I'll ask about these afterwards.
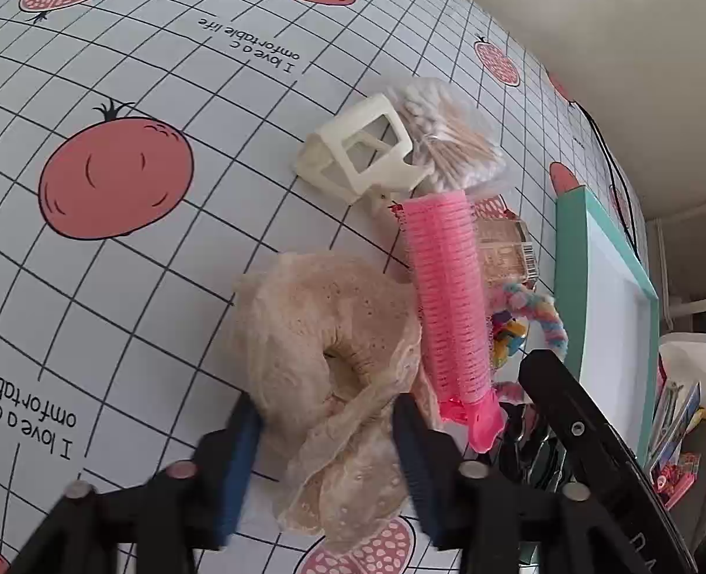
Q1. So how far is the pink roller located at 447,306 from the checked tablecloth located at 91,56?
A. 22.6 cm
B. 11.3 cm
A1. A. 22.6 cm

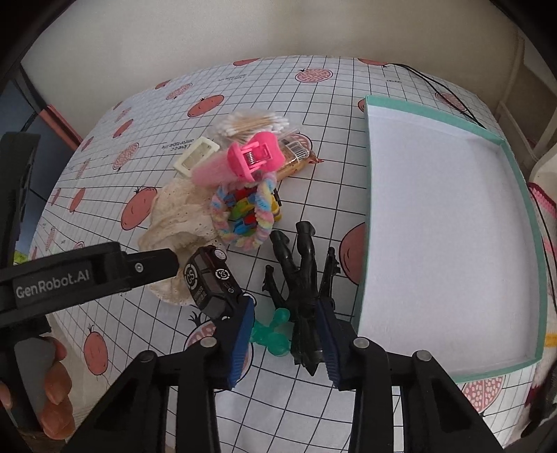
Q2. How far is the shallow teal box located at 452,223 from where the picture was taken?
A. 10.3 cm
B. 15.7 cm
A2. B. 15.7 cm

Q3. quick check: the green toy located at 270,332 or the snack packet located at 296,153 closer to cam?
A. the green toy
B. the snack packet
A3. A. the green toy

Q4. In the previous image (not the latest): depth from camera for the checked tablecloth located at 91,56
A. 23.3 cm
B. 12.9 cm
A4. B. 12.9 cm

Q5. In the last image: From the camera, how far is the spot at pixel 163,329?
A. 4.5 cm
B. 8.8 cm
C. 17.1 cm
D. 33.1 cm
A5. C. 17.1 cm

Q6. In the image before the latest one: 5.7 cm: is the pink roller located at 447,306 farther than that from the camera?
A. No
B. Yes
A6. B. Yes

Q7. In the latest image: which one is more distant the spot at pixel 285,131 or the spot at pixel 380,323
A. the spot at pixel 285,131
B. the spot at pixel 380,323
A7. A. the spot at pixel 285,131

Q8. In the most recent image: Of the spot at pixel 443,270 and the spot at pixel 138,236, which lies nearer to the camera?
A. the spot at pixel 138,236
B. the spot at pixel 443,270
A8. B. the spot at pixel 443,270

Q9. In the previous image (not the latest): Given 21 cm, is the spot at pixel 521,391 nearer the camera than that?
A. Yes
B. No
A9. A. Yes

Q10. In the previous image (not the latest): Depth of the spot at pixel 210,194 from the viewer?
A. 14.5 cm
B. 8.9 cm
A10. A. 14.5 cm

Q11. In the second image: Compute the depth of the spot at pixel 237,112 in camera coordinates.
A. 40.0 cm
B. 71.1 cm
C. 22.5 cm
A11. C. 22.5 cm

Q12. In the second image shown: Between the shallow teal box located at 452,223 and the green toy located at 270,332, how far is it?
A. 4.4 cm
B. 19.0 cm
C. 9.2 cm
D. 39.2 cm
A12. B. 19.0 cm

